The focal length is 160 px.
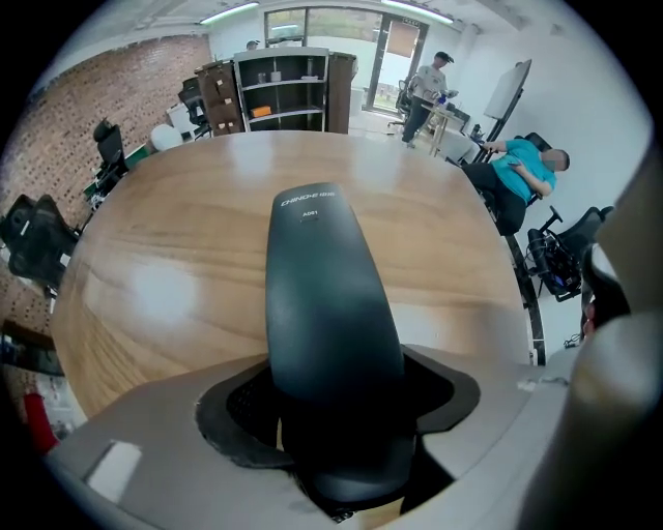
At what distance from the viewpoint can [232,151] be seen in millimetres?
197

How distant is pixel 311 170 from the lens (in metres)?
0.17

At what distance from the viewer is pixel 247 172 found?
169mm

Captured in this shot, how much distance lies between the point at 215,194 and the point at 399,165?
258 mm

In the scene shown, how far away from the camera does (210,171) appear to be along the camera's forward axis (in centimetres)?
17.3

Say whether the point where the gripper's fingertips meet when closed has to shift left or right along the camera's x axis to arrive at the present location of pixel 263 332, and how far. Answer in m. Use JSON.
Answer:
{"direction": "left", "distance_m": 0.056}

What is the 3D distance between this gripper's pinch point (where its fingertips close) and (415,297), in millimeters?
64

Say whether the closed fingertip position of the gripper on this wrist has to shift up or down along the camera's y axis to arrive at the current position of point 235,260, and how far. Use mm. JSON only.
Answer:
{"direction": "up", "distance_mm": 59}

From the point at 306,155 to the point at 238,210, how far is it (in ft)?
0.41

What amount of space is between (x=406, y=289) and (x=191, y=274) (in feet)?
0.59

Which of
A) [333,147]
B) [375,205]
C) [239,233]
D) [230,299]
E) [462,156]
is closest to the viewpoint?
[230,299]

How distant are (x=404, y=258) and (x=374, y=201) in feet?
0.23

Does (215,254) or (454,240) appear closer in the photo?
(215,254)

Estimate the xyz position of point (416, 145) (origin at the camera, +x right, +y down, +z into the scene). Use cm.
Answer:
(129.7, -188.6, 188.9)

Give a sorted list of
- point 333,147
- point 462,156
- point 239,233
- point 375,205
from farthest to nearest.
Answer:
1. point 462,156
2. point 333,147
3. point 375,205
4. point 239,233

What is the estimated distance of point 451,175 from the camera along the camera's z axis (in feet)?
0.74

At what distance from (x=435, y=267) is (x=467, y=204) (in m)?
0.16

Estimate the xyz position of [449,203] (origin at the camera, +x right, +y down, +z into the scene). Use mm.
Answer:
(160, -88, 178)

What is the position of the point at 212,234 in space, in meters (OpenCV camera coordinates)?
(-0.114, -0.031, 0.125)

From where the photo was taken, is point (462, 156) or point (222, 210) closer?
point (222, 210)

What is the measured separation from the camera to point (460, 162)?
1806 millimetres

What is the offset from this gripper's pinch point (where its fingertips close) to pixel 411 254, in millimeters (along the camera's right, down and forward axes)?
(62, -65, 21)

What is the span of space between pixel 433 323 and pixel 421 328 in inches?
0.48

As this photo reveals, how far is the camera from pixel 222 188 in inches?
6.08

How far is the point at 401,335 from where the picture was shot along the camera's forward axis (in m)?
0.12

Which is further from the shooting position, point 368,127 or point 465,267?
point 368,127

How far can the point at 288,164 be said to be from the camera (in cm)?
17.9
